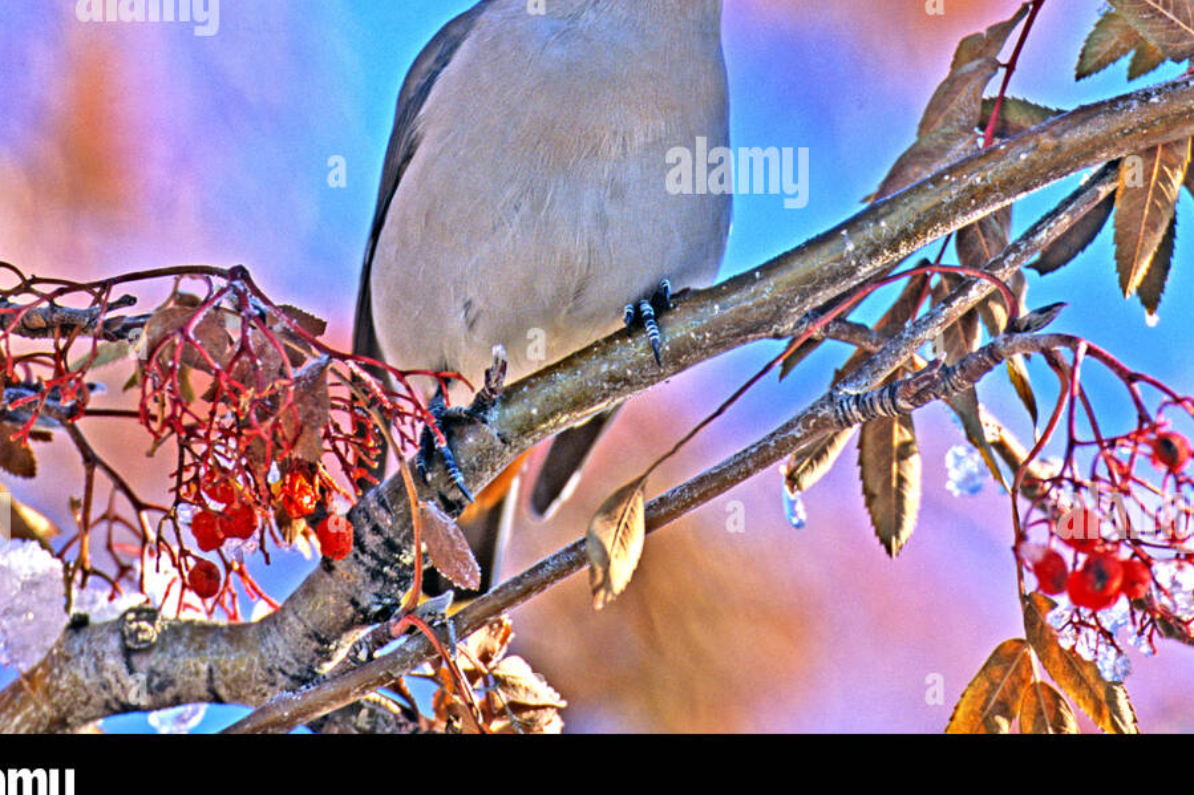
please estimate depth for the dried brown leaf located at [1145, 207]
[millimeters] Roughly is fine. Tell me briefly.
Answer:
Somewhere near 511 mm.
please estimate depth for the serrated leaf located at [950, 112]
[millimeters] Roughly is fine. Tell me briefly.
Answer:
Somewhere near 543 mm.
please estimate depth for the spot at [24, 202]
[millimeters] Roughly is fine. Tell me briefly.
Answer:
Somewhere near 706 mm.
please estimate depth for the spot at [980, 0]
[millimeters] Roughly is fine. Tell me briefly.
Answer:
Somewhere near 705 mm.
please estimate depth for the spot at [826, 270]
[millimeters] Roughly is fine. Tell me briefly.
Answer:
Somewhere near 541 mm.
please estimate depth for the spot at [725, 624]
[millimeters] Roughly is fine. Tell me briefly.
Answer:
Somewhere near 714 mm.
